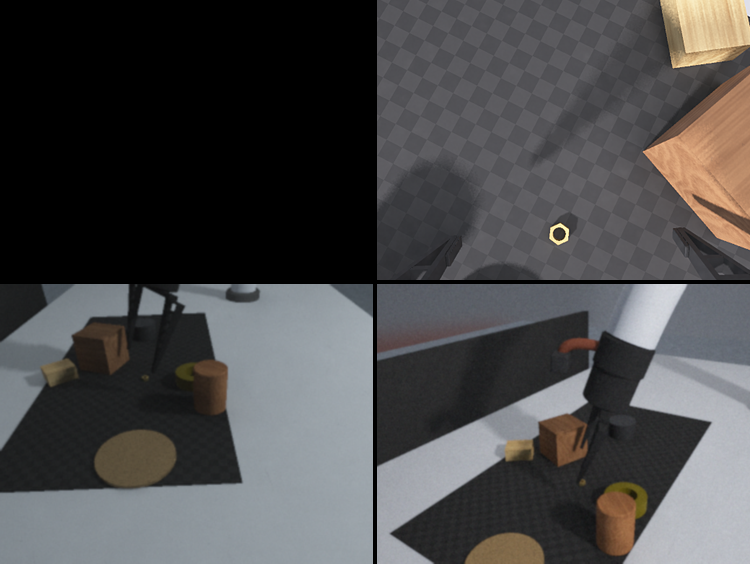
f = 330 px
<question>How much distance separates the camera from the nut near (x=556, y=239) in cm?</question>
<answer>17.0 cm</answer>
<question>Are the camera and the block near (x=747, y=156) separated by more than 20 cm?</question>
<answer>no</answer>
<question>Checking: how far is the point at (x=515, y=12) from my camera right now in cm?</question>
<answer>19.2 cm</answer>
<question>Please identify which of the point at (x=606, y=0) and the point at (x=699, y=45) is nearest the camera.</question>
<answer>the point at (x=699, y=45)</answer>
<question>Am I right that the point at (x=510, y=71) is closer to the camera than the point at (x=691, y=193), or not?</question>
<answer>no</answer>
